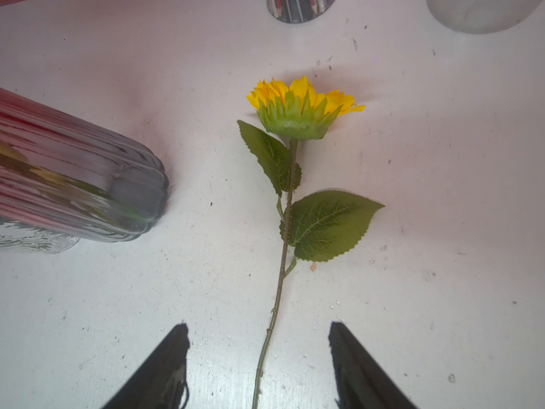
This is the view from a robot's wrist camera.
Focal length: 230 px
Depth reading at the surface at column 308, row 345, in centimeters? 20.9
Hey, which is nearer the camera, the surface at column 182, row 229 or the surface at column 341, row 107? surface at column 341, row 107
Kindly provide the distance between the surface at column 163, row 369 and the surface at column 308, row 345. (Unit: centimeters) 16.9
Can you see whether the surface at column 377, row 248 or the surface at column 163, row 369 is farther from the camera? surface at column 377, row 248
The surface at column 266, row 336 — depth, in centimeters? 21.3
